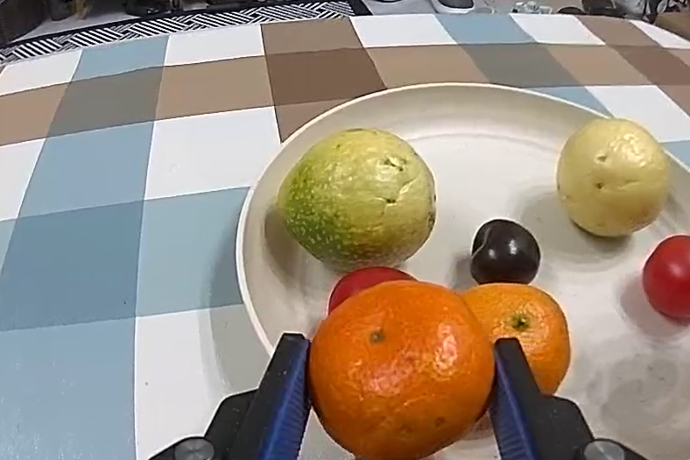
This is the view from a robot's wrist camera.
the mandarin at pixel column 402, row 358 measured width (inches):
1.5
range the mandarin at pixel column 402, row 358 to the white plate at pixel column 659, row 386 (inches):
4.5
